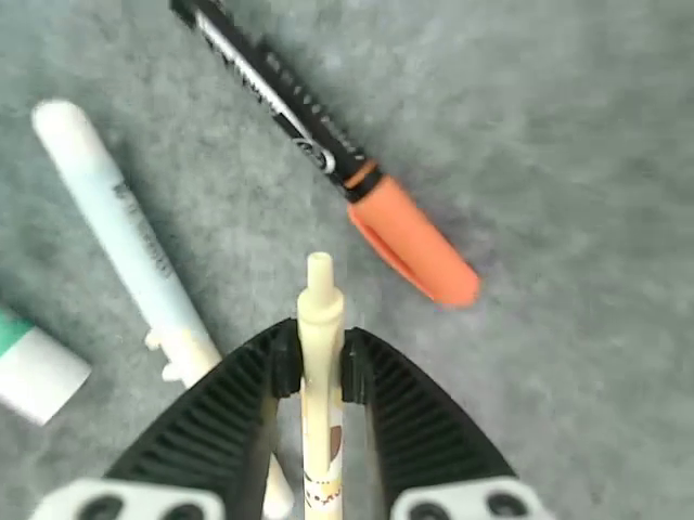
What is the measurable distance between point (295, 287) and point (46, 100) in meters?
0.08

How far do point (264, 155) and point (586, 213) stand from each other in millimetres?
85

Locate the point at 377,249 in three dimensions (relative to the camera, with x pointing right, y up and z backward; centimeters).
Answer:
(0.5, 0.3, -12.6)

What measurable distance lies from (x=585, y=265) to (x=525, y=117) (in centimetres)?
4.6

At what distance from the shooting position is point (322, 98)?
0.12 m

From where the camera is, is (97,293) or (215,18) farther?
(97,293)

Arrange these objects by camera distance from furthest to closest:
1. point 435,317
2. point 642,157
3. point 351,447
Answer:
point 351,447 → point 435,317 → point 642,157

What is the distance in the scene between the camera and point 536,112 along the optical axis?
117mm

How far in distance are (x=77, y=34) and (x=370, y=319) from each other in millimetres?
101

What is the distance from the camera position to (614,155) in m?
0.12

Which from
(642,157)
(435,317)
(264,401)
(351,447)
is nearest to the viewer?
(264,401)

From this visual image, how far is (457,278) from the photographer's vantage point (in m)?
0.13

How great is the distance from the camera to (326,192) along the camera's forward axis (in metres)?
0.13

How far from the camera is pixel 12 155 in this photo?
123mm

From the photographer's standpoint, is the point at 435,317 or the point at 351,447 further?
the point at 351,447

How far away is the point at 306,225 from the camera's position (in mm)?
131

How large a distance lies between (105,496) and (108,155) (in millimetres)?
83

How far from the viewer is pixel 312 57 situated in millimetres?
112

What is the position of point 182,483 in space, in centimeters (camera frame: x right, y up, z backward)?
(-2.7, -3.5, -7.6)

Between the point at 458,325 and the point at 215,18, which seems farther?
the point at 458,325

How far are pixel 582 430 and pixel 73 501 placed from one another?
14.8 cm

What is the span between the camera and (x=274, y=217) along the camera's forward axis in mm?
130

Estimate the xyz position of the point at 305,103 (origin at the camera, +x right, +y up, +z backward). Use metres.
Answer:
(-0.012, 0.035, -0.110)
